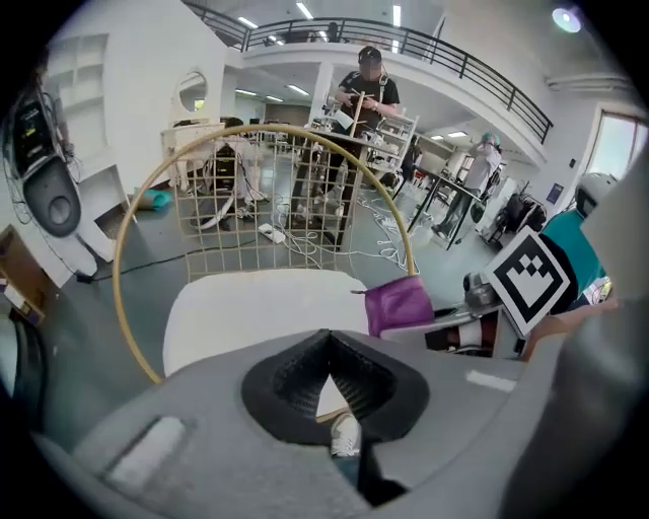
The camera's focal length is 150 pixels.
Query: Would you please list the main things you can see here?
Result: I can see a white chair with a gold wire back, a purple cloth, a black-and-white square marker, people, tables, cables, shelves, a round mirror and a balcony railing.
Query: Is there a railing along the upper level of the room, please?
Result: Yes, a dark railing runs along the curved upper level.
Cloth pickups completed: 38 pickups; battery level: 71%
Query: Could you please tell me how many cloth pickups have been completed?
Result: 38 cloth pickups have been completed.
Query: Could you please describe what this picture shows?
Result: A fisheye view from a gripper shows a white chair with a gold wire-grid back and a purple cloth on it, in a bright workshop-like room with people, tables, cables and a curved balcony above.
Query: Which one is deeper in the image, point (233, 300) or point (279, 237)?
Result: point (279, 237)
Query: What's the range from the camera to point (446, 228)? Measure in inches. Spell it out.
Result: seventy-two inches
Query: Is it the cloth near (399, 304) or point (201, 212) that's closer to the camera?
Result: the cloth near (399, 304)
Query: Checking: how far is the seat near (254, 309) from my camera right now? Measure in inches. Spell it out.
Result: eleven inches
